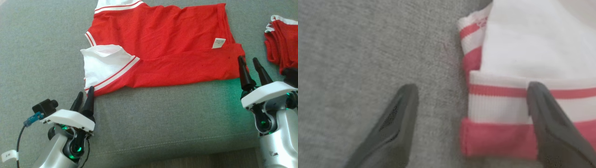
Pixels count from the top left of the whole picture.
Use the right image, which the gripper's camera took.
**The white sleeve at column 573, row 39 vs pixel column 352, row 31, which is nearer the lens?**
pixel column 352, row 31

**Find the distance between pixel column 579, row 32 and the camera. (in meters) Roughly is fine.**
0.14

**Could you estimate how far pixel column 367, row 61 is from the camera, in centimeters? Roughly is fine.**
10

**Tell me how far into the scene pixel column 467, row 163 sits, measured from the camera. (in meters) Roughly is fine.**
0.11

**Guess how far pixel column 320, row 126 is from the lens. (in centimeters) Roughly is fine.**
9

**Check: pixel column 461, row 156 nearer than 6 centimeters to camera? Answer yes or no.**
No.

